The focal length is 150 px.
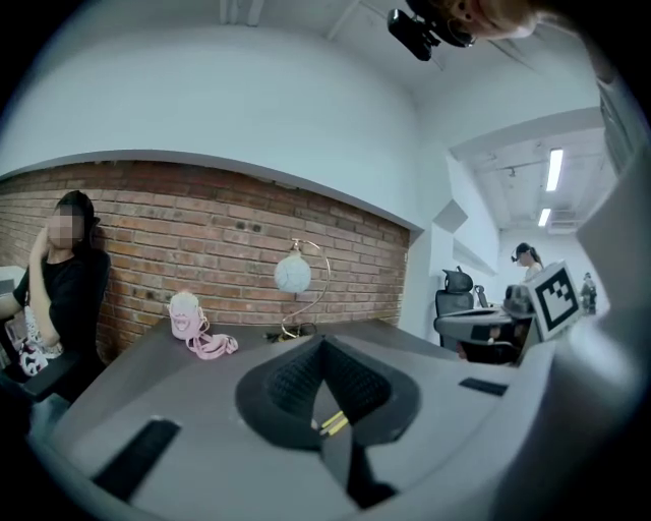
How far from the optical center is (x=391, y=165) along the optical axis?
0.826 m

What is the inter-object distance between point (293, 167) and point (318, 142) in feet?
0.652

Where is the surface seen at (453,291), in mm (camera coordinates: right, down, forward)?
(873, 213, 851)

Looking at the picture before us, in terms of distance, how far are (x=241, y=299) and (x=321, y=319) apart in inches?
16.50

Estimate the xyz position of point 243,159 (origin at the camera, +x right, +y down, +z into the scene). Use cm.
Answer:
(-30.6, -38.4, 48.2)

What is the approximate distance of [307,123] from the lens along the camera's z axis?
0.585 metres

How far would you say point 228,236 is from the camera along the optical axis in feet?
1.949

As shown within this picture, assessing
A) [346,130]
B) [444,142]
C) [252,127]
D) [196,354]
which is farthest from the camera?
[444,142]

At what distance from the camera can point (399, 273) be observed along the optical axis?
3.494 ft

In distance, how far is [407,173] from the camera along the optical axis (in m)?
0.903

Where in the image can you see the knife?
(334, 421)

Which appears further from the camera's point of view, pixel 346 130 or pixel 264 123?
pixel 346 130

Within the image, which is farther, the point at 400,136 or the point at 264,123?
the point at 400,136

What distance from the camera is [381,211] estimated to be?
0.822 meters

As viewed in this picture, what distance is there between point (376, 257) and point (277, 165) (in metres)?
0.763

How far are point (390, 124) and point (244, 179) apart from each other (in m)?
1.065

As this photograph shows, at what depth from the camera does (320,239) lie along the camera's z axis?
2.575ft

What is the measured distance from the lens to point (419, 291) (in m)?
0.979
